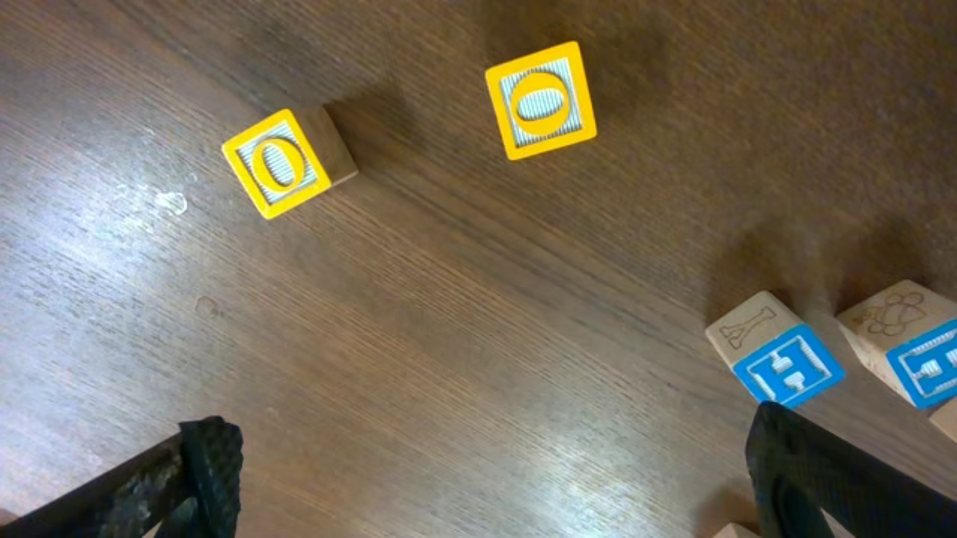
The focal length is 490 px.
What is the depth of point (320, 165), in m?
0.169
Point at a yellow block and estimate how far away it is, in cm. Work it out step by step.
Location: (536, 82)
Endpoints: (530, 56), (556, 148)
Size in pixels = √((556 − 530)² + (148 − 56)²) = 96 px
Physical size ≈ 3.0 cm
Distance = focal length × physical size / size in pixels = 490 × 3.0 / 96 = 15.3 cm
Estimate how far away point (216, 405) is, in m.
0.250
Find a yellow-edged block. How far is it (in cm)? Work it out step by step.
Location: (287, 156)
Endpoints: (243, 183), (337, 131)
Size in pixels = √((337 − 243)² + (183 − 131)²) = 107 px
Physical size ≈ 4.0 cm
Distance = focal length × physical size / size in pixels = 490 × 4.0 / 107 = 18.3 cm
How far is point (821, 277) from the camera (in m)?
0.196
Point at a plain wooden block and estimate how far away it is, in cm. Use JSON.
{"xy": [899, 328], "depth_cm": 17.6}
